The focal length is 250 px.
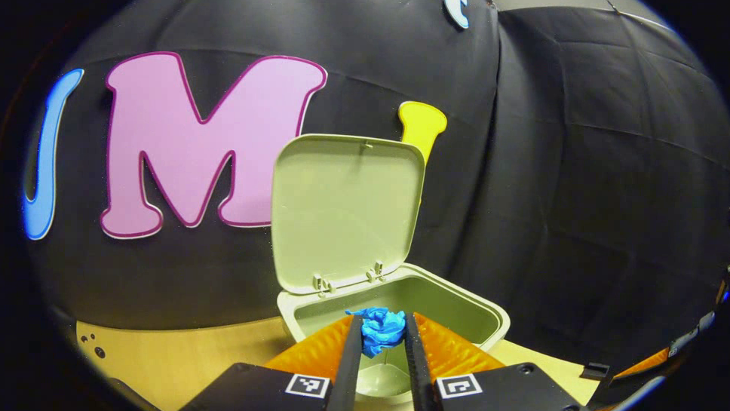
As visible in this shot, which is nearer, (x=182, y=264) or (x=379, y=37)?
(x=182, y=264)

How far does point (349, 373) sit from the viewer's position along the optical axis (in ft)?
0.232

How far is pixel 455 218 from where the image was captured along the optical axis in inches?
29.26

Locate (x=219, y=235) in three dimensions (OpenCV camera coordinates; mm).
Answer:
(-232, 53, 332)

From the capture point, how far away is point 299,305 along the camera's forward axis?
247 millimetres

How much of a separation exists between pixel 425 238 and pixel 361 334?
1.869 ft

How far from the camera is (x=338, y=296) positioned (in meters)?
0.283

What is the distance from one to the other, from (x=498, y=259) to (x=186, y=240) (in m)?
0.867

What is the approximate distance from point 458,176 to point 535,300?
0.540 m

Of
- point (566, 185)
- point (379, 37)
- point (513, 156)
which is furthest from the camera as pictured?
point (513, 156)

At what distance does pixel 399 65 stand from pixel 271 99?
289 millimetres

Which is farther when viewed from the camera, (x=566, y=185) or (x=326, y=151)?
(x=566, y=185)

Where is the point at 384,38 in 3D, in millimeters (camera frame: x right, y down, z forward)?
(34, -400, 393)

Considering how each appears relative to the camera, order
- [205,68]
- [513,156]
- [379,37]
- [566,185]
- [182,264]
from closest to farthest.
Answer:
[205,68]
[182,264]
[379,37]
[566,185]
[513,156]

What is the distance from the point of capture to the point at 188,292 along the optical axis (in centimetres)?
31.0

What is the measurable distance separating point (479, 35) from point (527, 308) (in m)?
1.119

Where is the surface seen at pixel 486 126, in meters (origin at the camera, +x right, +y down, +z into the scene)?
(0.431, -0.326, 0.742)

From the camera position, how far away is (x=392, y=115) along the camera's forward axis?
1.520 ft

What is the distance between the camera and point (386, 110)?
1.476 feet

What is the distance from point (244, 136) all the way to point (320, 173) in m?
0.165

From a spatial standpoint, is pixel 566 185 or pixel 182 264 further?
pixel 566 185

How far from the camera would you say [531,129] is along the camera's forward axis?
2.097ft

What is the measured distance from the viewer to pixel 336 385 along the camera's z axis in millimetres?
61
